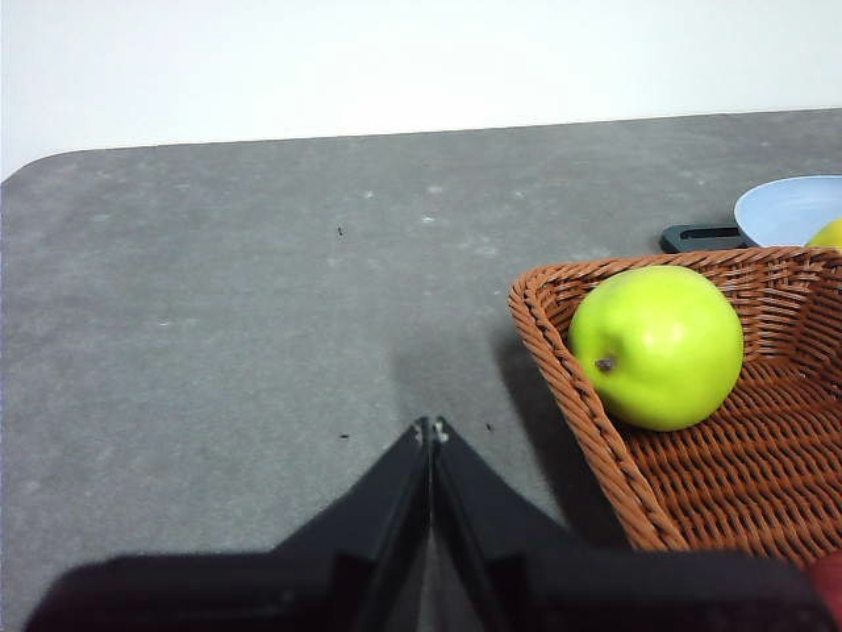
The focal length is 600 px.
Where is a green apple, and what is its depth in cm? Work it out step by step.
Pixel: (655, 332)
Opposite edges: (618, 272), (704, 417)
Span in pixels = sqrt((704 - 618)^2 + (417 - 272)^2) = 169 px
Real span ≈ 7.2 cm
Depth = focal length * real span / span in pixels = 600 * 7.2 / 169 = 25.6 cm
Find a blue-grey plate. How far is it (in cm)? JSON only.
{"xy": [782, 211], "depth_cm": 48.5}
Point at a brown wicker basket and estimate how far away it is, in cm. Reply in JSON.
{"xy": [746, 479], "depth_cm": 25.7}
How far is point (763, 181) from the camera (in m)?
0.59
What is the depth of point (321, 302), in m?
0.41
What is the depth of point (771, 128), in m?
0.73
